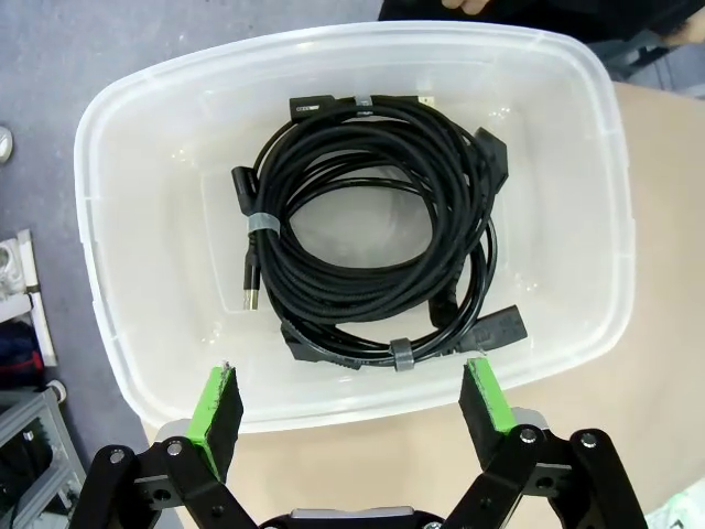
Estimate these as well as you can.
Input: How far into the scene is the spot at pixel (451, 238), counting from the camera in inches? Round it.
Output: 10
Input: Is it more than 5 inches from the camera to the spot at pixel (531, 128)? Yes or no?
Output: Yes
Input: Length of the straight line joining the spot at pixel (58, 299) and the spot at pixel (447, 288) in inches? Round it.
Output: 55
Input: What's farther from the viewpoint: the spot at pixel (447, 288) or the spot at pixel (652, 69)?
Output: spot at pixel (652, 69)
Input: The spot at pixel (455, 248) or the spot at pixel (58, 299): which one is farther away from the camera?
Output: spot at pixel (58, 299)
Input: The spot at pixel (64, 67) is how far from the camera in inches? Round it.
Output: 41
